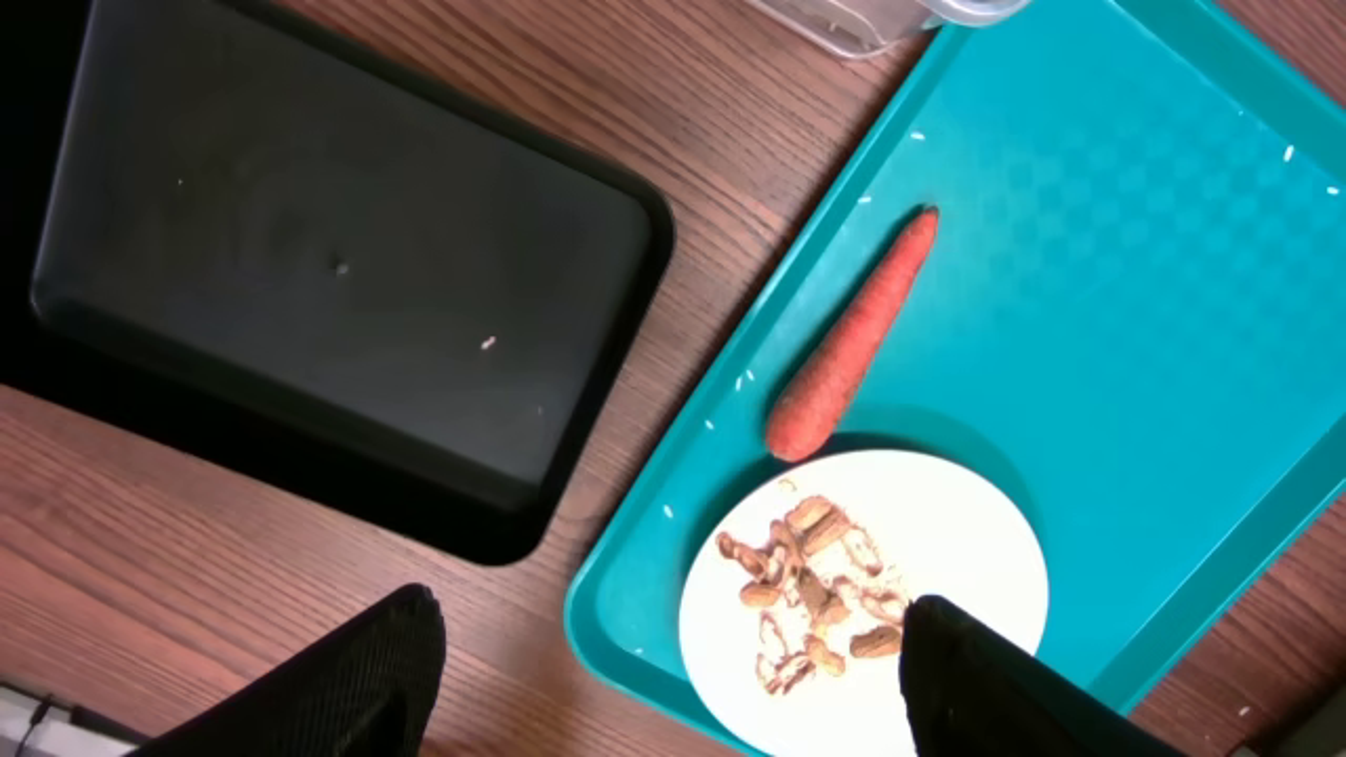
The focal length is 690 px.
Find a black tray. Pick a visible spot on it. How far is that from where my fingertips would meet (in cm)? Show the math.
Where the fingertips would meet: pixel (668, 622), depth ~ 9.5 cm
Black tray: pixel (333, 274), depth ~ 31.0 cm
Ahead = object depth - fingertip depth = 31.0 - 9.5 = 21.5 cm
Right of the fingertips ~ -15.5 cm
Down from the fingertips ~ -8.2 cm
Straight-line distance = sqrt(ahead**2 + right**2 + down**2) = sqrt(21.5**2 + (-15.5)**2 + (-8.2)**2) = 27.7 cm
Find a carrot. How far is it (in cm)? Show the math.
Pixel: (810, 406)
Edge pixels: (777, 457), (937, 218)
Size in the image = sqrt((937 - 777)**2 + (457 - 218)**2) = 288 px
Physical size ~ 12.8 cm
Distance from the camera = focal length * physical size / size in the image = 690 * 12.8 / 288 = 30.7 cm
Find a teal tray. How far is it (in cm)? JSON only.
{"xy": [1109, 364], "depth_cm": 33.2}
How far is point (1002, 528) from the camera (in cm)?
33.7
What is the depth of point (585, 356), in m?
0.324
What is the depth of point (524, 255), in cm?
31.0
